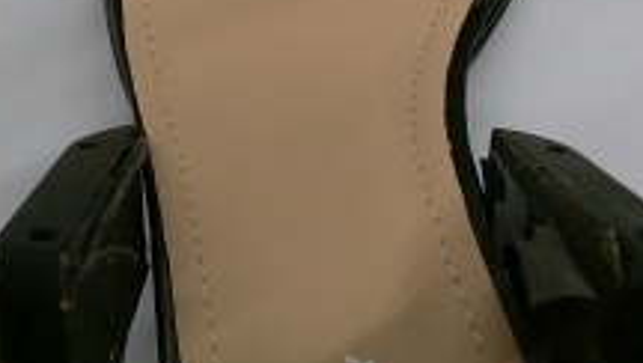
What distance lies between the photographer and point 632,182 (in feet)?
0.439

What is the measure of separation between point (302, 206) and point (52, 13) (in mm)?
74

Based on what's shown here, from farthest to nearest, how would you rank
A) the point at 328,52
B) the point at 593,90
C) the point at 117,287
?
the point at 593,90 → the point at 328,52 → the point at 117,287

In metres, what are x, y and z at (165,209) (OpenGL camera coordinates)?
(-0.020, -0.004, -0.081)

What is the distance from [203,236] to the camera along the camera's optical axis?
0.277 ft

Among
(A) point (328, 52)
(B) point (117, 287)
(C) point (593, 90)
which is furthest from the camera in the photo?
(C) point (593, 90)

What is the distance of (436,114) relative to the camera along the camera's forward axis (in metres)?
0.093

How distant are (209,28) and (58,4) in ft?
0.135

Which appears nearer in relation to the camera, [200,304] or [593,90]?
[200,304]

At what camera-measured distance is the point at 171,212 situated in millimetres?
81

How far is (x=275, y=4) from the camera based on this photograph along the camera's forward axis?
0.368ft

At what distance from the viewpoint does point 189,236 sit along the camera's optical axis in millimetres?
80

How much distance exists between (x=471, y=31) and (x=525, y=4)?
0.029 meters

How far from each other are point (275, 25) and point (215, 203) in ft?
0.120

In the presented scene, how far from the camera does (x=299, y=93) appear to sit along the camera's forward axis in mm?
105

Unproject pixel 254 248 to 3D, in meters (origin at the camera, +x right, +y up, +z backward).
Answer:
(-0.010, -0.009, -0.091)

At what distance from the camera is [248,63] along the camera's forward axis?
107 mm

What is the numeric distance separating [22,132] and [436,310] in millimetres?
87

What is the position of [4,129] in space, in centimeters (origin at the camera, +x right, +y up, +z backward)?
(-6.3, 1.0, -12.3)

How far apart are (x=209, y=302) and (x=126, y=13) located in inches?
2.20

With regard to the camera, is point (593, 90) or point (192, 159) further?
point (593, 90)

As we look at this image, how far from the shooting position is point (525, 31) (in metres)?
0.137

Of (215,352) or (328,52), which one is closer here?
(215,352)
